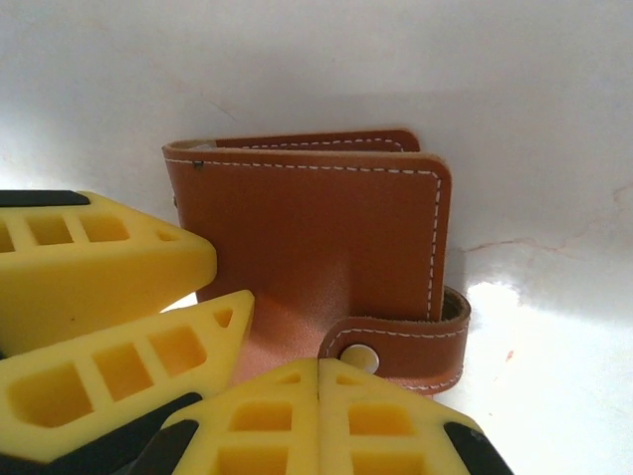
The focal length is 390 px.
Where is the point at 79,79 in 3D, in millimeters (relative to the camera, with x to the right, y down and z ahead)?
(-76, -51, 123)

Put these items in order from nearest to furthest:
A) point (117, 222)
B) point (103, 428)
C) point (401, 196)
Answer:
point (103, 428) < point (401, 196) < point (117, 222)

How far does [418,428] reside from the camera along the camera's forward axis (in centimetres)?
6.2

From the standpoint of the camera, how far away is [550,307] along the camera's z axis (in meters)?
0.101

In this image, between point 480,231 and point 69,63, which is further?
point 69,63

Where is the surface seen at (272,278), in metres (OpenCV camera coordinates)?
(-0.012, 0.011, 0.106)

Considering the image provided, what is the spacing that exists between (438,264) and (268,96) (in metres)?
0.062

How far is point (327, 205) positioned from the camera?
0.091 meters

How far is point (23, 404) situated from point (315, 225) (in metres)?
0.064

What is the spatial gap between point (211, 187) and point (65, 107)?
0.069 meters

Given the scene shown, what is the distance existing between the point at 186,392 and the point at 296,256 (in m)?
0.041

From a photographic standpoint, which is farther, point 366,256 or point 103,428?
point 366,256

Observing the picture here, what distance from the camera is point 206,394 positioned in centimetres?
7.6

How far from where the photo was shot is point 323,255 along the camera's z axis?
96 mm

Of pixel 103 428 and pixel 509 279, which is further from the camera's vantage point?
pixel 509 279

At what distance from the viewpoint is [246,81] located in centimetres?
10.5

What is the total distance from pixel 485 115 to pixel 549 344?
6.4 cm

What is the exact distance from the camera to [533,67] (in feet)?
0.270

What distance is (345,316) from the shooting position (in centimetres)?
10.0

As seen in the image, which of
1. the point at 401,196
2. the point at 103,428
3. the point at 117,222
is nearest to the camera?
the point at 103,428

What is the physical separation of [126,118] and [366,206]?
86 millimetres

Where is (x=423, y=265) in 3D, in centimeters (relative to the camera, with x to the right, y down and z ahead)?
(2.4, 0.6, 8.7)

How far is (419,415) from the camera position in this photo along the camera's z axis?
0.065m
